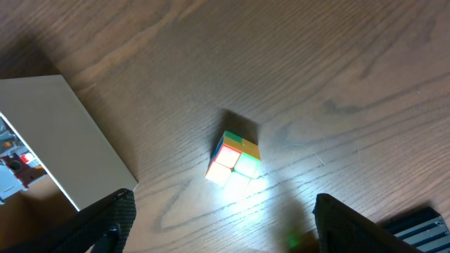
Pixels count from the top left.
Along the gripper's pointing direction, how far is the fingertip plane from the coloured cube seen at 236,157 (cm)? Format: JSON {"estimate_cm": 15.2}
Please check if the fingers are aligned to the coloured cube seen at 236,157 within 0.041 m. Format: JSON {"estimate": false}
